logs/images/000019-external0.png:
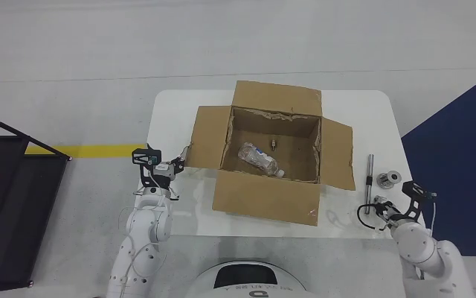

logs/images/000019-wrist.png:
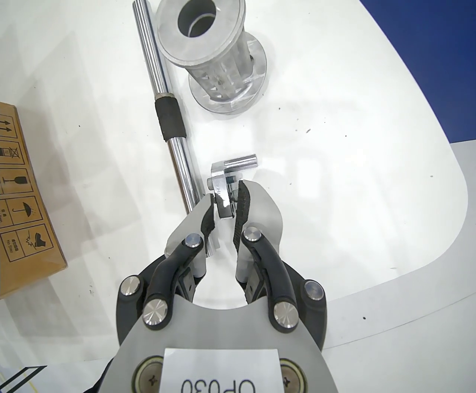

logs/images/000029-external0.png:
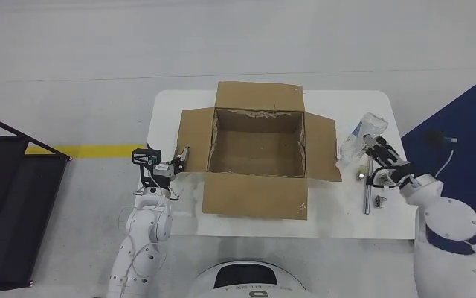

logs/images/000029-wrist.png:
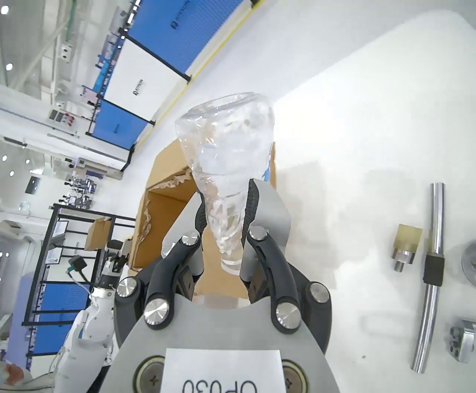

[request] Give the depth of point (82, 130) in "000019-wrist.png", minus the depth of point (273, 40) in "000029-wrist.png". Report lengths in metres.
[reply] -1.453
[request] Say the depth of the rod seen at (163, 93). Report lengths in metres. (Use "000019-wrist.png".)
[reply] 0.139
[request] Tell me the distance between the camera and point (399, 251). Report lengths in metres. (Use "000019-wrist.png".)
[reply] 0.117
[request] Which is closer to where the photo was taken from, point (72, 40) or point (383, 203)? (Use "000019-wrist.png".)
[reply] point (383, 203)
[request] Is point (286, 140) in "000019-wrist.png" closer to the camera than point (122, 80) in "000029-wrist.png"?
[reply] Yep.
